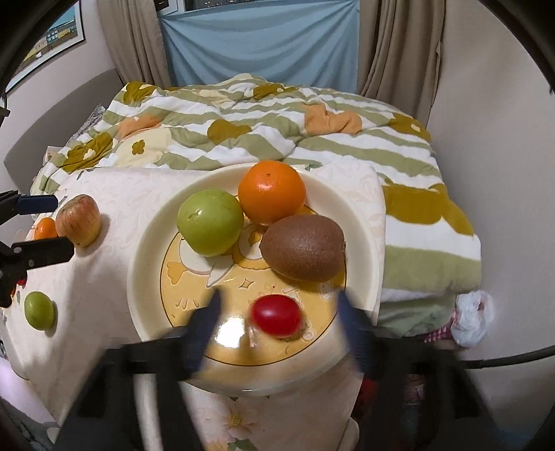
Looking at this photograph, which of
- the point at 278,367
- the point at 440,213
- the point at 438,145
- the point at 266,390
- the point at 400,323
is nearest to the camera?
the point at 266,390

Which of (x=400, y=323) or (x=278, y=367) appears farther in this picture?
(x=400, y=323)

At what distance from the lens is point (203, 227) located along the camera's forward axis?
0.147 m

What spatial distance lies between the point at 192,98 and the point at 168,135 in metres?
0.269

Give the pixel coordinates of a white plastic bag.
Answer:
[473, 320]

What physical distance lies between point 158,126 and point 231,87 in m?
0.425

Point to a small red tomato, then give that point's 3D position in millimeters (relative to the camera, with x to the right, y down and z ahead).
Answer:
(276, 316), at (-1, 48, 125)

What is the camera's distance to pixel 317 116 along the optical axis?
0.637 metres

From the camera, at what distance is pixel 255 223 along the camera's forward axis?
18.4cm

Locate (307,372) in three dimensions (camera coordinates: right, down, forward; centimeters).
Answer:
(1.7, 7.9, 10.7)

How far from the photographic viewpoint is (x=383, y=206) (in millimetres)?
204

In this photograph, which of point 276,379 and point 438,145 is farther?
point 438,145

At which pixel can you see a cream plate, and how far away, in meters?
(145,263), 0.162 meters

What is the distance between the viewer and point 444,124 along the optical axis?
25.65 inches

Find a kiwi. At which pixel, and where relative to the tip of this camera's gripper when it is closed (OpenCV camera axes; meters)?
(302, 247), offset (0.015, -0.030, 0.013)

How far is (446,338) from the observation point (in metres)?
0.428

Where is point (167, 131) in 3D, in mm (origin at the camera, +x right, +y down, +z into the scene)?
(-403, -386, 633)

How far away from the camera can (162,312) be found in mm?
150

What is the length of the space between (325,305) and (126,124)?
1.083m

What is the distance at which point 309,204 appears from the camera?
20.2cm

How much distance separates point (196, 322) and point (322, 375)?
0.102 meters

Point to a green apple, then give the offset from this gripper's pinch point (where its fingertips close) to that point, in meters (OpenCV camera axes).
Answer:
(210, 223), offset (-0.050, -0.047, 0.018)
